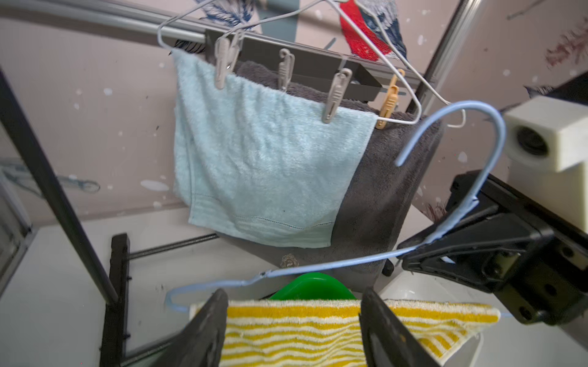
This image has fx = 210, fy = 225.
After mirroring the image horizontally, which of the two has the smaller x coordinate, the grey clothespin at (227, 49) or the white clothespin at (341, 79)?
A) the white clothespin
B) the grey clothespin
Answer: A
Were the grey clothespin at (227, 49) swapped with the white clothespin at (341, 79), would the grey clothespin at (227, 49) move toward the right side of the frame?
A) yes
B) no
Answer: A
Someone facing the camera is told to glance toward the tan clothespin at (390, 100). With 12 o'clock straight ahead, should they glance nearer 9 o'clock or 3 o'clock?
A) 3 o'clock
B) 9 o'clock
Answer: B
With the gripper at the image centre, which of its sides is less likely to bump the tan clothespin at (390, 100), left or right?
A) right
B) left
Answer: B
